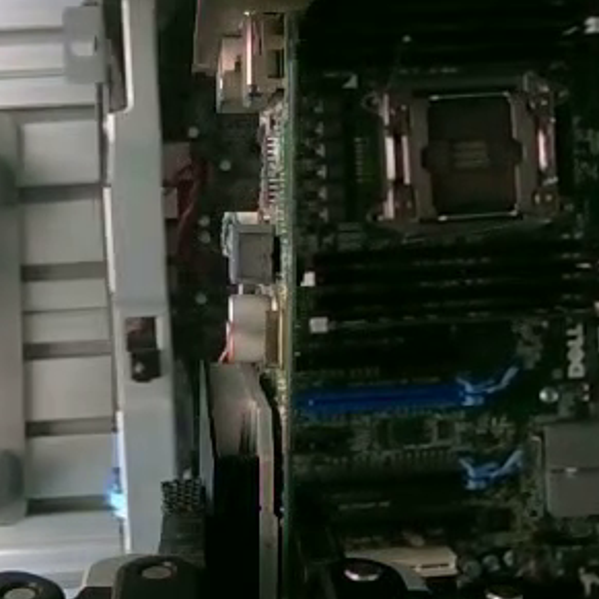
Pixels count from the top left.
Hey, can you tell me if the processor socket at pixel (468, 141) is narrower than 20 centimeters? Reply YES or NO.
YES.
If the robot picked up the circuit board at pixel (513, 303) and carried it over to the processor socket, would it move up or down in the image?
Up.
